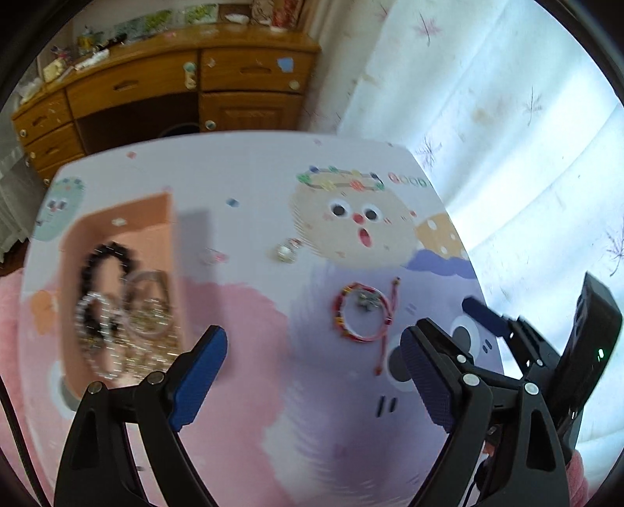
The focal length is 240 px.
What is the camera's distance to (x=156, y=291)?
194mm

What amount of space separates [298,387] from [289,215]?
185mm

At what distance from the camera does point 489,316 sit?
0.572ft

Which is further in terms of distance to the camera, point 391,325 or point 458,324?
point 458,324

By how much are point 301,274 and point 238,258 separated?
0.214 ft

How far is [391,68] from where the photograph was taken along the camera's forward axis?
0.329m

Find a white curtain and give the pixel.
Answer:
[507, 116]

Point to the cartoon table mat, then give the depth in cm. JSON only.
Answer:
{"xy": [254, 390], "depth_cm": 18.1}

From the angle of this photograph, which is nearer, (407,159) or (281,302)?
(281,302)

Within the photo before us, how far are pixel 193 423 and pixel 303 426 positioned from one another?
3.87 inches

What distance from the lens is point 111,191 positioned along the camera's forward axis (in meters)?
0.230

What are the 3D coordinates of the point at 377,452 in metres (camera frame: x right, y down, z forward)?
(0.065, 0.195, 0.172)

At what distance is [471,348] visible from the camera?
25.3 cm

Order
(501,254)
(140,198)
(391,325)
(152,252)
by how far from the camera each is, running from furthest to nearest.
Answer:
(501,254)
(391,325)
(152,252)
(140,198)

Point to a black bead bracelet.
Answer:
(109, 254)

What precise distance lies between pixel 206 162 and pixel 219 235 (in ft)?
0.396

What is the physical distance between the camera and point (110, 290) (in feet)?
0.588

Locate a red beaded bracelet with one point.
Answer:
(338, 318)

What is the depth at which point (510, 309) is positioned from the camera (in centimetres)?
25.2

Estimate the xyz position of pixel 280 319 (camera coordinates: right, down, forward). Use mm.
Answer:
(-29, 61, 217)

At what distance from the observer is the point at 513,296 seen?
24.6cm

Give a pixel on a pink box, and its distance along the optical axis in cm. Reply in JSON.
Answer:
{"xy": [116, 233], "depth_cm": 20.1}

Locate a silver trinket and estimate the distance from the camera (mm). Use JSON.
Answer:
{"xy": [286, 251], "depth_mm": 249}
